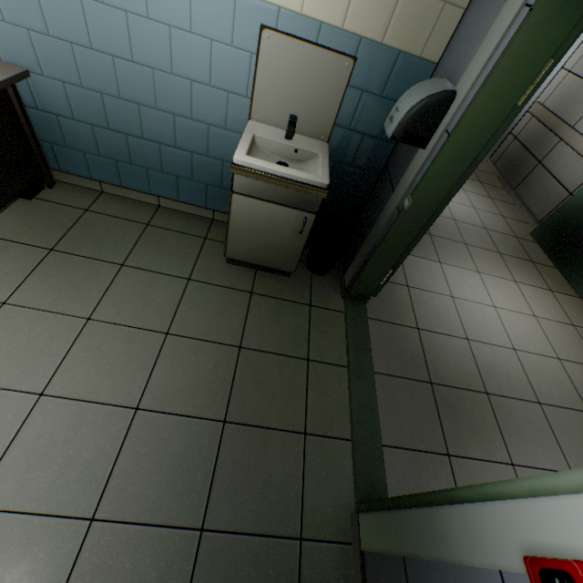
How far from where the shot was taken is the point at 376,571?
131 centimetres

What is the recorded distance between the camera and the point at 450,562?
94 cm

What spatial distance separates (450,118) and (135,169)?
2.37 m

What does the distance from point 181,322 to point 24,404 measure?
91cm

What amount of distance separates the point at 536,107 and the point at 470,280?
3949 millimetres

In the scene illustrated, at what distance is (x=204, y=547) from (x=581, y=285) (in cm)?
465

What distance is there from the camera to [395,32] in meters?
1.70

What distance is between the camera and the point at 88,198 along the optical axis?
2574mm

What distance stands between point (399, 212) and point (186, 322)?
1628 millimetres

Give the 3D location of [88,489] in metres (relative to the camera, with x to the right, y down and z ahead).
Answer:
(-0.98, 0.96, 1.41)

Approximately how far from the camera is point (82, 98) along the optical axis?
6.88 ft

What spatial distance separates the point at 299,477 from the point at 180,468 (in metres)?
0.65

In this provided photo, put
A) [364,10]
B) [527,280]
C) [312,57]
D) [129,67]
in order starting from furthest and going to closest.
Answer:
1. [527,280]
2. [129,67]
3. [312,57]
4. [364,10]

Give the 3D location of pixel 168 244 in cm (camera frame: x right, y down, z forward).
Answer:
(-104, -40, 247)

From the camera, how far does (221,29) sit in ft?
5.74

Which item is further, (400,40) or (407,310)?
(407,310)

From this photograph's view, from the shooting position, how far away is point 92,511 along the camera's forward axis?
1.36 metres

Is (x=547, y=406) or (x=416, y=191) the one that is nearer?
(x=416, y=191)

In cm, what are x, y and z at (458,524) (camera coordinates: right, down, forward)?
(54, 75, 94)

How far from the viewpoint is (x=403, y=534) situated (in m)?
1.18

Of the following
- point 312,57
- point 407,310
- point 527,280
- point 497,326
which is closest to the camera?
point 312,57

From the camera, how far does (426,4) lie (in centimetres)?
160
